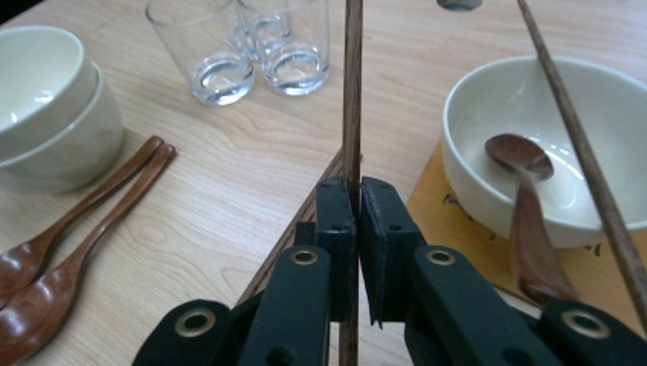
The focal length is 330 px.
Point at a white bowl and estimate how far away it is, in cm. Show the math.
Position in the image: (67, 160)
Edges: (25, 193), (117, 104)
Apparent size = sqrt((117 - 25)^2 + (193 - 104)^2) = 128 px
Real size ≈ 9.2 cm
Distance = focal length * real size / apparent size = 330 * 9.2 / 128 = 23.7 cm
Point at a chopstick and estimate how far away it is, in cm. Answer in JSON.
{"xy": [605, 205], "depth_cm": 14.3}
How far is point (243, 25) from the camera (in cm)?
27.4
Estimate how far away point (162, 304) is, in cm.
21.4
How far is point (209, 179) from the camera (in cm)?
26.8
